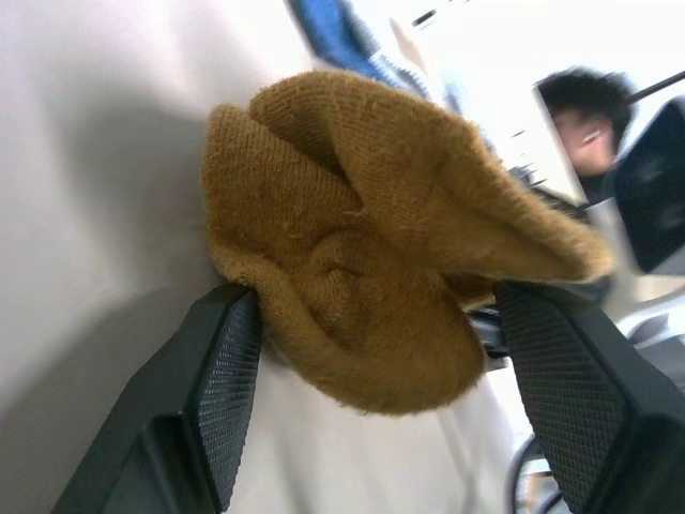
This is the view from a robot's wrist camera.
(1) Please report the distance between the lens and the surface at (x=47, y=243). Reply in plain English.
Solution: The depth of the surface at (x=47, y=243) is 69 mm.
(2) Please report the distance between the lens and the surface at (x=294, y=457). Reply in plain English.
Solution: The depth of the surface at (x=294, y=457) is 97 mm.
(3) Please report the distance between the lens and the surface at (x=283, y=337). Reply in plain English.
Solution: The depth of the surface at (x=283, y=337) is 92 mm.
